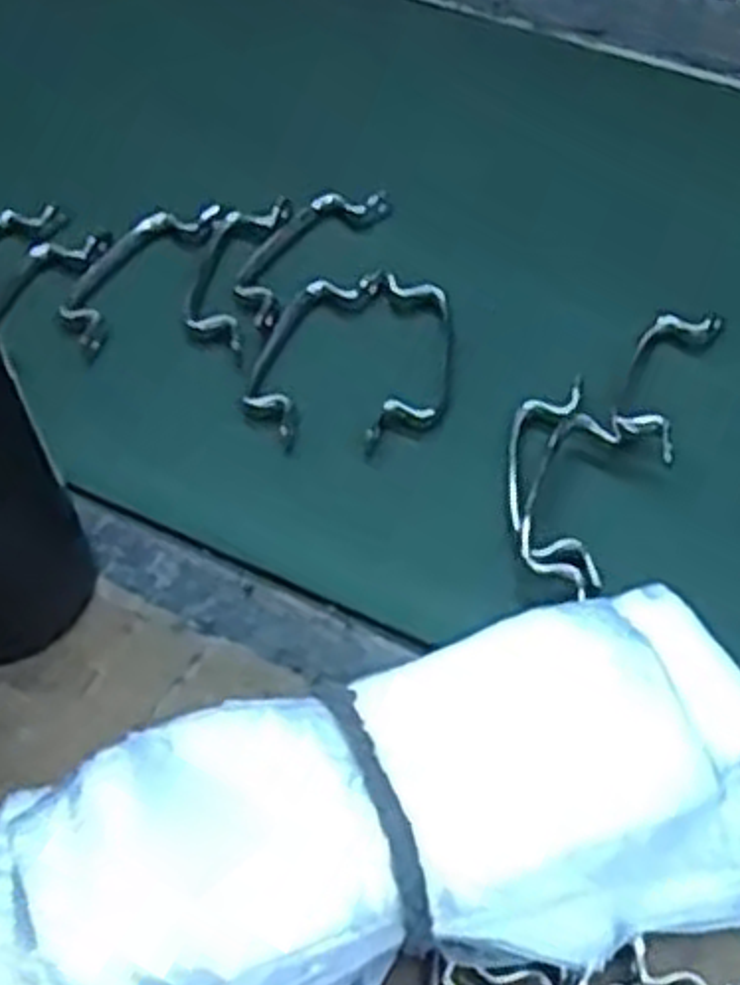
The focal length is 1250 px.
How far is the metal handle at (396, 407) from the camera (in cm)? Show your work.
Edges: (389, 272), (372, 454)
Physical span ≈ 9.8 cm
Span in pixels = √((389 - 372)² + (454 - 272)²) = 183 px
Depth = focal length × physical span / span in pixels = 1250 × 9.8 / 183 = 66.9 cm
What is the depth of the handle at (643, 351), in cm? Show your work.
Edges: (722, 317), (664, 460)
Physical span ≈ 8.1 cm
Span in pixels = √((722 - 664)² + (460 - 317)²) = 154 px
Depth = focal length × physical span / span in pixels = 1250 × 8.1 / 154 = 65.7 cm
